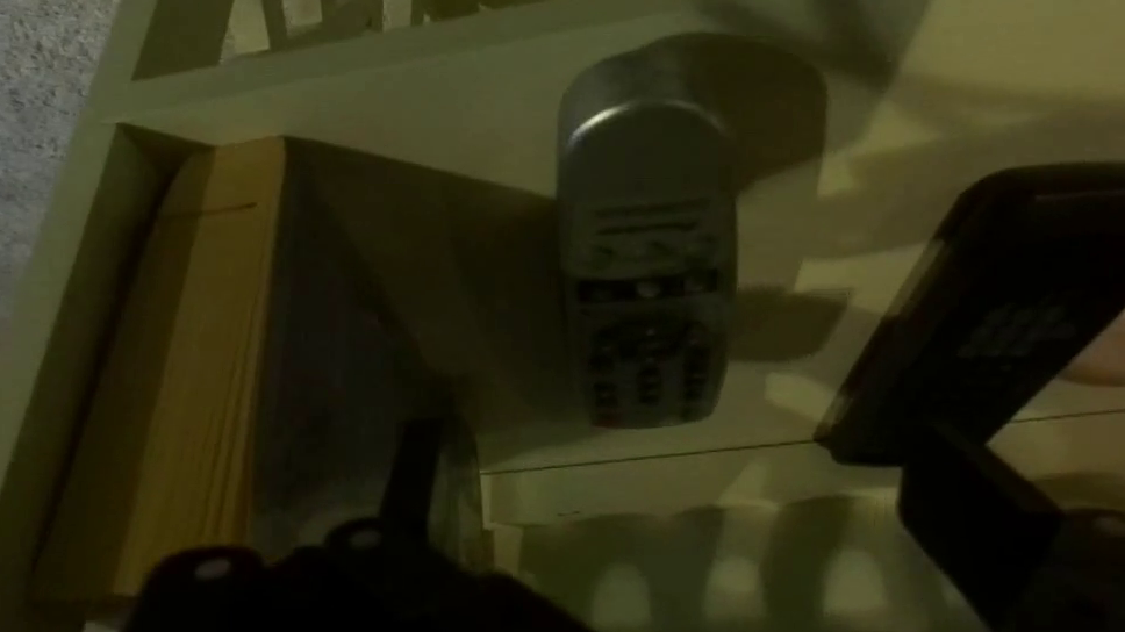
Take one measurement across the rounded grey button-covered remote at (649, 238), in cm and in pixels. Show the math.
Actual span ≈ 4.1 cm
Edges: (559, 238), (736, 238)
Apparent span = 736 - 559 = 177 px
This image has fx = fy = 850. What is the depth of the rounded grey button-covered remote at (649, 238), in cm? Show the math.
Distance = focal length × actual span / apparent span = 850 × 4.1 / 177 = 19.7 cm
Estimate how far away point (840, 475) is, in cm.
34.3
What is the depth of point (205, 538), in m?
0.151
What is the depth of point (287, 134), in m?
0.201
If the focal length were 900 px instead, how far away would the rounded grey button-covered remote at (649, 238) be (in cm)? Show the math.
Distance = focal length × actual span / apparent span = 900 × 4.1 / 177 = 20.8 cm
